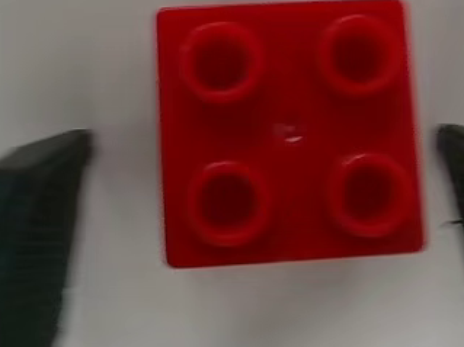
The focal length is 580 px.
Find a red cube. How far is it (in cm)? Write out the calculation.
Position in the image: (285, 99)
Endpoints: (281, 3), (295, 258)
Size in the image = √((295 - 281)² + (258 - 3)²) = 255 px
Real size ≈ 4.0 cm
Distance from the camera = focal length × real size / size in the image = 580 × 4.0 / 255 = 9.1 cm
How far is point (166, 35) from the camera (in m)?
0.091
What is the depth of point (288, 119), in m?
0.090
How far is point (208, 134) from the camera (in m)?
0.090
